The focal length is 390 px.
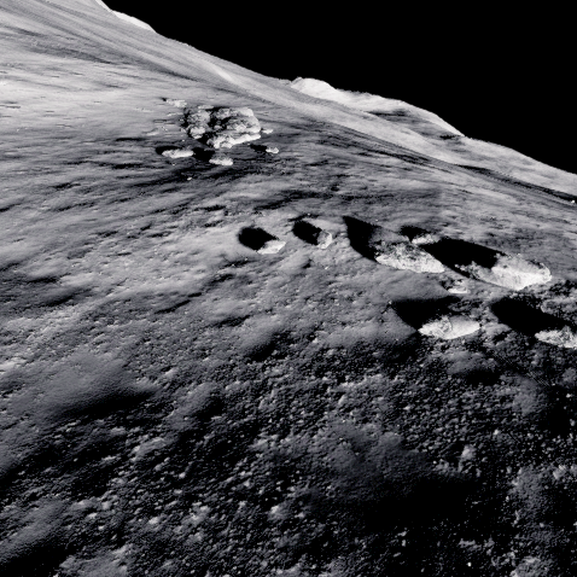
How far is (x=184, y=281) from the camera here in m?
8.14

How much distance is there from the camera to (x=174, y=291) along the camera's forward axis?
7897mm

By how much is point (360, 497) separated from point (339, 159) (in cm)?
1278

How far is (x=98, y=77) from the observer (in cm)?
2133

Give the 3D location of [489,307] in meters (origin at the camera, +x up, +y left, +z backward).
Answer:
(-0.35, -3.95, -7.80)

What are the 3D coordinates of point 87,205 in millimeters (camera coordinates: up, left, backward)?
(2339, 5659, -10554)

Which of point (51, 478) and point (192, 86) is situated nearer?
point (51, 478)

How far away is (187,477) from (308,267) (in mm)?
5125

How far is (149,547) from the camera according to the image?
4012mm

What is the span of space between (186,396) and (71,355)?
2.23 m

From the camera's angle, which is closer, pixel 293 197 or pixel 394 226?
pixel 394 226

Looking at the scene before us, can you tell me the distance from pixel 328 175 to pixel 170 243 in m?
6.69

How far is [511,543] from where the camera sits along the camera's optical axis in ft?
13.7

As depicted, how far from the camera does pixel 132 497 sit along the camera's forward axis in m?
4.43

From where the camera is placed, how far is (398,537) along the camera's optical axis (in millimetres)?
4170

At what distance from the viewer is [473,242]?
1031cm

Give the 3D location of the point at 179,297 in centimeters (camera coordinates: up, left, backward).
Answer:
(-17, 222, -774)

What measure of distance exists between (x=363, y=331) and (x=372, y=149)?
51.0 feet

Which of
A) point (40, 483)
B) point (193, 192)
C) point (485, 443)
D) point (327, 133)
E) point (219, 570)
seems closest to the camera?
point (219, 570)

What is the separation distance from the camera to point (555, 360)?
668 centimetres

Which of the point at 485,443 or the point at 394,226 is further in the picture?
the point at 394,226

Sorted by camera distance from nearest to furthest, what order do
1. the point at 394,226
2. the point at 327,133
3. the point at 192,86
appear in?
the point at 394,226, the point at 327,133, the point at 192,86

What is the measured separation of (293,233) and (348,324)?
10.9 ft
